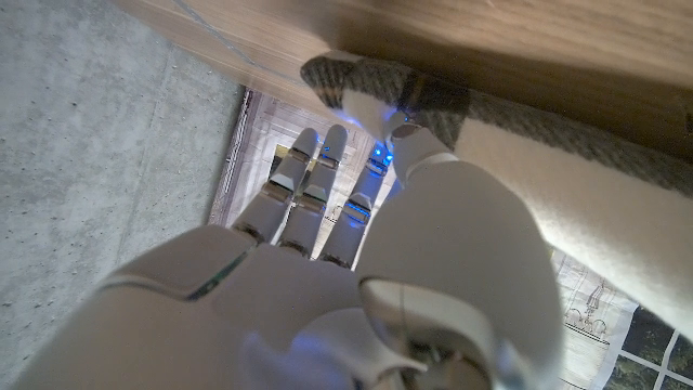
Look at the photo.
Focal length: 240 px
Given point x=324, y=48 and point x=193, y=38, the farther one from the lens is point x=193, y=38.
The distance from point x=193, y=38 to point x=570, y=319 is 34.3 inches.
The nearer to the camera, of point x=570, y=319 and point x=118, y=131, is point x=118, y=131.
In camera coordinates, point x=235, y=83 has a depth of 26.0 inches.
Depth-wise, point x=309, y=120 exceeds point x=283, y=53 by 14.3 inches.
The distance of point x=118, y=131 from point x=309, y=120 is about 14.6 inches.
